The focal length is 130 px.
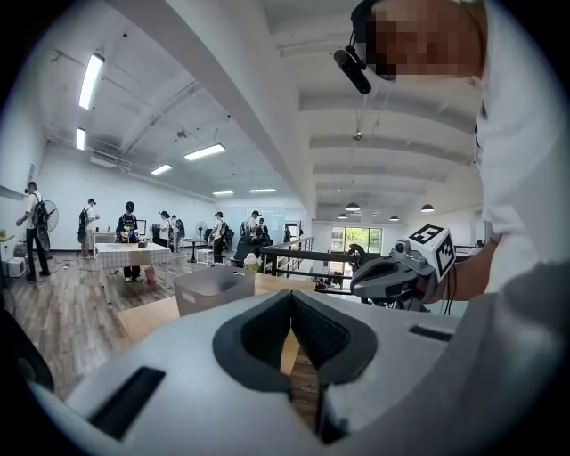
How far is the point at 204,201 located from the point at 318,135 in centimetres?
596.5

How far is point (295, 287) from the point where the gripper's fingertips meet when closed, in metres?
1.102

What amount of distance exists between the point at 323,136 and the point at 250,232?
10.442 feet

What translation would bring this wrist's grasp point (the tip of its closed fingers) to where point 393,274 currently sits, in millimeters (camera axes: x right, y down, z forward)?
(161, 25, 64)

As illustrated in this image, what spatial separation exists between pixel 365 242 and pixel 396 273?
6120mm

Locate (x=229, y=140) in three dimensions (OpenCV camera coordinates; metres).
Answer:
(-1.593, -2.377, 3.226)

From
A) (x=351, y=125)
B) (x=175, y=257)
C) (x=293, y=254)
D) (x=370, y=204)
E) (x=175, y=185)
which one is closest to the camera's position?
(x=293, y=254)

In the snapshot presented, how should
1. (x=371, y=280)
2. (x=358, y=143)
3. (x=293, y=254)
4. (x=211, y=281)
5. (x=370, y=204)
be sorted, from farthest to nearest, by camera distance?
(x=370, y=204)
(x=358, y=143)
(x=293, y=254)
(x=211, y=281)
(x=371, y=280)

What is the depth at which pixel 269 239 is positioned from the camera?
10.378 feet

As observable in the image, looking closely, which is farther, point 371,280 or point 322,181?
point 322,181

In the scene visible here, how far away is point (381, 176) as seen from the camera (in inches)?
166.87

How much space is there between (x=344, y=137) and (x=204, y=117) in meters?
3.488

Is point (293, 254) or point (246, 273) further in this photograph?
point (293, 254)

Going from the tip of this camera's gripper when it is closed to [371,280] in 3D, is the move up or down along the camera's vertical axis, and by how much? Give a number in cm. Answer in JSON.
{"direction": "down", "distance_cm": 3.4}

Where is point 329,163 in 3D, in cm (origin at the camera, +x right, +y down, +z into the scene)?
(150.2, -219.2, 439.6)

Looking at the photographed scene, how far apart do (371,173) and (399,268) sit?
209.57 inches

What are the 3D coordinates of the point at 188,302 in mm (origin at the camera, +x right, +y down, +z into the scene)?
(-370, 291, 401)

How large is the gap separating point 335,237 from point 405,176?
12.117 ft

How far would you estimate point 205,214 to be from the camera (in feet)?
20.317

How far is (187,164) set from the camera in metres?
4.295

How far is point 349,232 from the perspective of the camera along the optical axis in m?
5.499

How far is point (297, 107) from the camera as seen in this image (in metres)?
2.002

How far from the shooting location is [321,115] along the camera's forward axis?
2422 millimetres

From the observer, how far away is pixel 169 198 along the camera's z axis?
455.1 centimetres

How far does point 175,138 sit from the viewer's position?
109.86 inches

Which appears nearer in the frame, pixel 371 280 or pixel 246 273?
pixel 371 280

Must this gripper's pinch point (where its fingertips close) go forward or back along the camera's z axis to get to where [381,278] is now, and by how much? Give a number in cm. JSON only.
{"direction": "forward", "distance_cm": 6.8}
